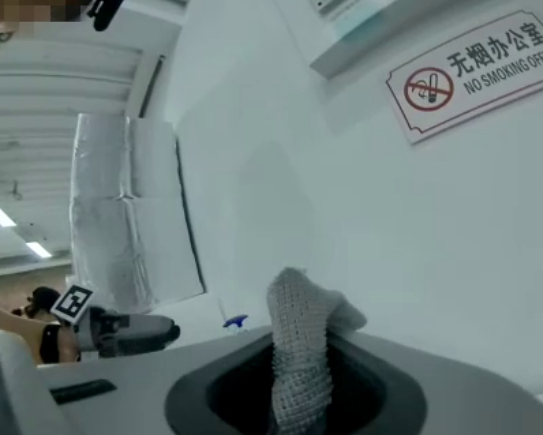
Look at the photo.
Q1. By what amount is the surface at (314,228) deeper than the cloth at pixel (300,364)? Tell me briefly.
A1. 28.5 cm behind.

Q2. In three-dimensional space, how far apart are the surface at (314,228) and the surface at (386,195)? Tell me briefly.
A2. About 13.8 cm.

Q3. How far off is the surface at (227,97) from whoever took this picture? Tell me briefly.
A3. 55.0 cm from the camera.

Q4. Would you say the surface at (344,152) or the surface at (480,100) is farther from the camera? Tell me briefly.
A4. The more distant is the surface at (344,152).

Q5. So how far away from us is the surface at (470,289) in this picture? Tell me briefly.
A5. Roughly 17.5 cm from the viewpoint.

Q6. Which one's further back, the surface at (172,269) or the surface at (386,195)? Tell me briefly.
A6. I think the surface at (172,269).

Q7. What's the as-the-crow-flies distance from the surface at (470,289) to the cloth at pixel (300,364)? Tell me briefly.
A7. It comes to 25.6 cm.

